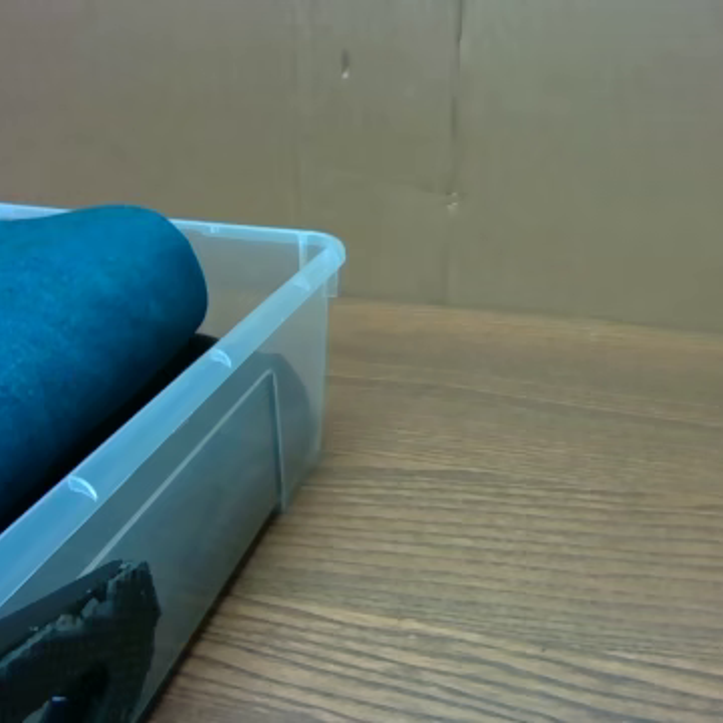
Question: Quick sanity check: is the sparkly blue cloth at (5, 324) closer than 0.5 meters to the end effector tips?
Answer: Yes

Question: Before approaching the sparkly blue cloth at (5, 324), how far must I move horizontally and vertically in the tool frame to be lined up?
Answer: Left by 0.177 meters, down by 0.021 meters

